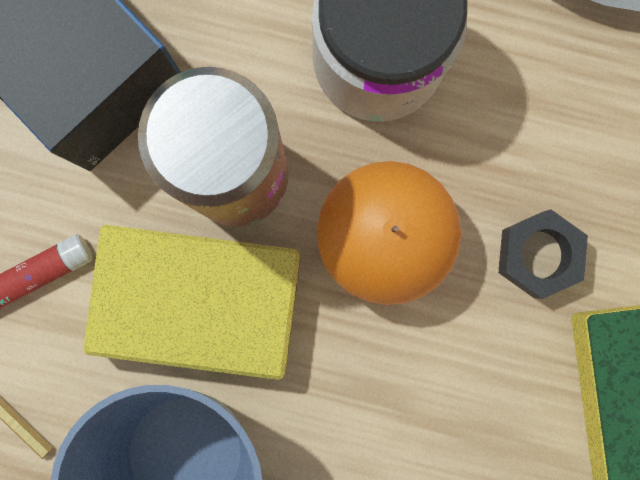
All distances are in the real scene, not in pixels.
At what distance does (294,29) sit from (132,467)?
0.238 m

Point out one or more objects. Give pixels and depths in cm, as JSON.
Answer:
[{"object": "nut", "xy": [569, 254], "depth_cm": 46.6}]

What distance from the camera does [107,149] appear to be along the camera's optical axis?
473 mm

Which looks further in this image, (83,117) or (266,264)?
(266,264)

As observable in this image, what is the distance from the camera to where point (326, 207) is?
0.438 m

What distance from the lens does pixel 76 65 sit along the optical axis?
0.411 meters

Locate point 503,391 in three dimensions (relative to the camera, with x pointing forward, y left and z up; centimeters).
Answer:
(47.9, -9.4, -7.7)

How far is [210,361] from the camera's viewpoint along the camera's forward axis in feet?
1.471

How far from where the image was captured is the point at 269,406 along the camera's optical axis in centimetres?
47.8

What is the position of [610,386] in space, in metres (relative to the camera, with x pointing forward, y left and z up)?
(0.445, -0.138, -0.069)

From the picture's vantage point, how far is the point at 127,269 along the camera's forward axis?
45.0 centimetres

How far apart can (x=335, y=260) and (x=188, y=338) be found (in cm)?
8.1

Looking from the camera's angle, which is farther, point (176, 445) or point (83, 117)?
point (176, 445)

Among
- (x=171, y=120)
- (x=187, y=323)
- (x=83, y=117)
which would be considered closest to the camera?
(x=171, y=120)

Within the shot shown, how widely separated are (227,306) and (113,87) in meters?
0.115

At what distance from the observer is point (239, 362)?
0.448m

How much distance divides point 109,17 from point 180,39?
0.252 feet

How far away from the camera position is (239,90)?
35.0 cm
